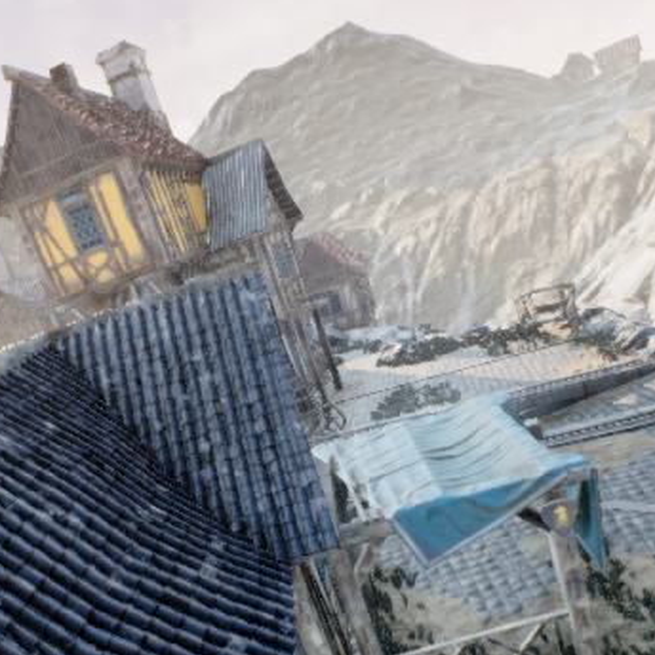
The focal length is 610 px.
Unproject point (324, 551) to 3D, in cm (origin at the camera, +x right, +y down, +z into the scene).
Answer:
(-3, 242, 631)

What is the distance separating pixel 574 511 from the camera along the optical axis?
291 inches

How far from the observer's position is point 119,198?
684 inches

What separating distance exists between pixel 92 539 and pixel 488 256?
64216 mm

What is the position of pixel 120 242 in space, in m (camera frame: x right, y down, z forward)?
(-5.98, -2.37, 17.62)

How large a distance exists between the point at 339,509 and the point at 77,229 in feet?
39.8

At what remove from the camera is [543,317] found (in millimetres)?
23373

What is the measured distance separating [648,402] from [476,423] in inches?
363

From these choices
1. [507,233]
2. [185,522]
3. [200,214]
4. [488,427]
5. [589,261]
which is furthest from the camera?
[507,233]

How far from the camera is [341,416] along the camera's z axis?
20.0 metres

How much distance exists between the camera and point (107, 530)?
204 inches

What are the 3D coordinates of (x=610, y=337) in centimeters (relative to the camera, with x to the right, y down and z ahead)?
(913, 48, 2082)

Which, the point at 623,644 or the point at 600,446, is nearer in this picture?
the point at 623,644

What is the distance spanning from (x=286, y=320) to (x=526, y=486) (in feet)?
51.9

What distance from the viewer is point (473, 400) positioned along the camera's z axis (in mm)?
10244

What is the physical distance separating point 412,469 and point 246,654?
4195 mm

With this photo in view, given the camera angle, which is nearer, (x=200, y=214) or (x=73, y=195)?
(x=73, y=195)

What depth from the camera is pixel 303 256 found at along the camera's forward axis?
3753 cm

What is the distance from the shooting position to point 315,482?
21.8ft

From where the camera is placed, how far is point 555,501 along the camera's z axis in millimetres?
7323

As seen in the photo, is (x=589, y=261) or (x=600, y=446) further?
(x=589, y=261)

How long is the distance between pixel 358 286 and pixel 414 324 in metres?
25.2

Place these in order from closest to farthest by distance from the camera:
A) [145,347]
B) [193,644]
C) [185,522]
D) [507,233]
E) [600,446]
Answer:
[193,644] → [185,522] → [145,347] → [600,446] → [507,233]
